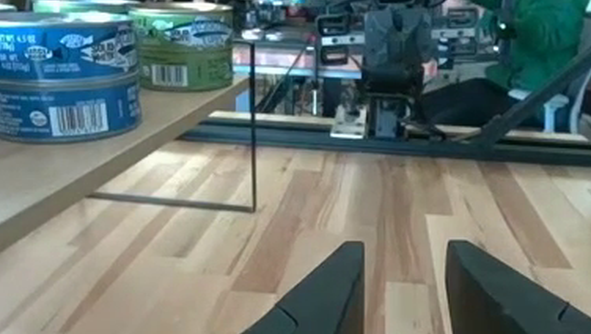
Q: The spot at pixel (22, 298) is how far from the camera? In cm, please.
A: It's 39.8 cm away.
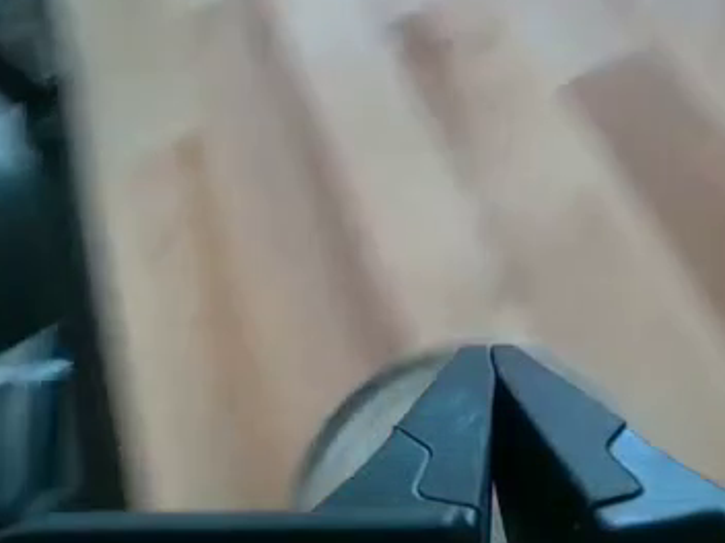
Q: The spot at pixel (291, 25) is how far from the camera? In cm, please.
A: It's 28.7 cm away.
